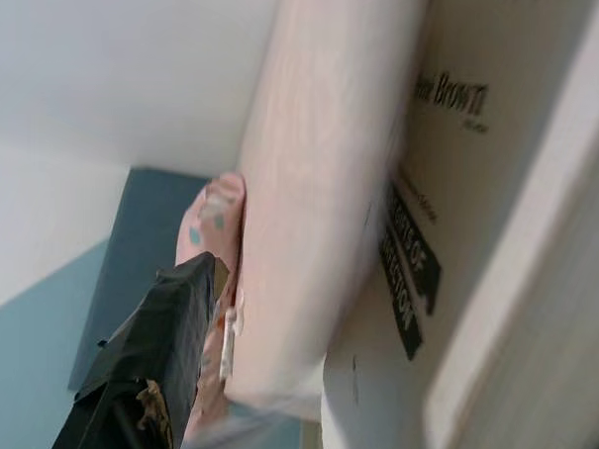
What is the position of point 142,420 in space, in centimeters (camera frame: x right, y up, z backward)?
(-2.6, -3.2, -6.6)

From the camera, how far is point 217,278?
108mm

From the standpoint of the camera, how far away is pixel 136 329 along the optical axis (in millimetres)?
75

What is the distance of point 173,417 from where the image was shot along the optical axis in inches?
2.84

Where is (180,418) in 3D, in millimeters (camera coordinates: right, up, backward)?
(-22, -37, -75)

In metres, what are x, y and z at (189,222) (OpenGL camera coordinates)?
(-0.234, 0.006, -0.849)

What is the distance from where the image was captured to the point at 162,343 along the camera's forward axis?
0.072 meters

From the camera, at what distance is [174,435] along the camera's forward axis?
72 mm

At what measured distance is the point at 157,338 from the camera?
0.073 metres

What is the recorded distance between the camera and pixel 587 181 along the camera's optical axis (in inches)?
3.28

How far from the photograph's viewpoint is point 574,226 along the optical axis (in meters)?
0.086

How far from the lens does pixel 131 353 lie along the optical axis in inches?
2.77
